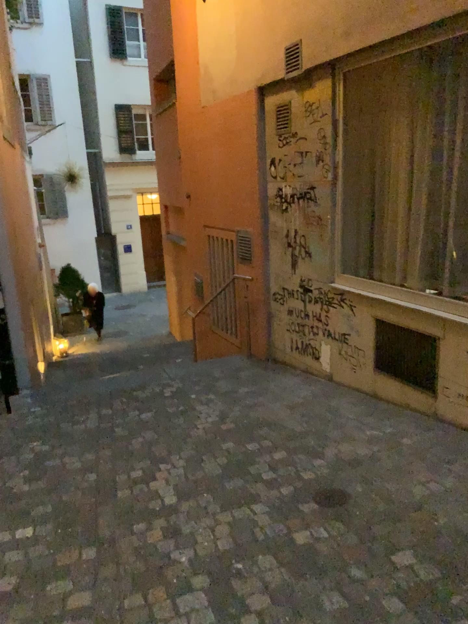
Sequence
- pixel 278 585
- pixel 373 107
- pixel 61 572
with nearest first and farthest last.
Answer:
pixel 278 585
pixel 61 572
pixel 373 107

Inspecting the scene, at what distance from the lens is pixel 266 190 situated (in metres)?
4.89

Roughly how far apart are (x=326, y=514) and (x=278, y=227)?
9.62 feet

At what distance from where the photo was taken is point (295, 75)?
4141 mm

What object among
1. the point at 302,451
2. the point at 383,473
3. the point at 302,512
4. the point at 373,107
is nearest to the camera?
the point at 302,512

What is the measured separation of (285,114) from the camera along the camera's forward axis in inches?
174

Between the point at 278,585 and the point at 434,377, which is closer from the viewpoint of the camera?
the point at 278,585

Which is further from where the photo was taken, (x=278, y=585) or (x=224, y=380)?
(x=224, y=380)

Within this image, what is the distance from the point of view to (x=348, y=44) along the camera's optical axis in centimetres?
349

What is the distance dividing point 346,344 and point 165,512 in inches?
83.6

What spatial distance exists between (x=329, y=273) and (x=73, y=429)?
7.64 ft

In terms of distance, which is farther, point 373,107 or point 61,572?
point 373,107

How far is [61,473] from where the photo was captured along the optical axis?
3096 millimetres

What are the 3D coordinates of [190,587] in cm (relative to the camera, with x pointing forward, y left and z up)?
(201, 17, -109)

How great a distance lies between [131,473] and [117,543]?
0.70 m

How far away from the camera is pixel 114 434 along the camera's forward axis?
3.65 meters

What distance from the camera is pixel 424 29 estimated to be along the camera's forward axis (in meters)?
3.02

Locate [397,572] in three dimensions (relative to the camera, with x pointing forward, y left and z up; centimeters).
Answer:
(197, -62, -101)

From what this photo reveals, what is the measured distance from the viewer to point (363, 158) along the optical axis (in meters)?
4.00

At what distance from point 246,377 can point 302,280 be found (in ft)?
3.37

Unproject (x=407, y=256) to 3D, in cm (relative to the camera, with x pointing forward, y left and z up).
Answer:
(374, -125, 35)

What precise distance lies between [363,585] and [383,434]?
4.52 feet

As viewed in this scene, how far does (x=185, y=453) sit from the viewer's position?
3.24m
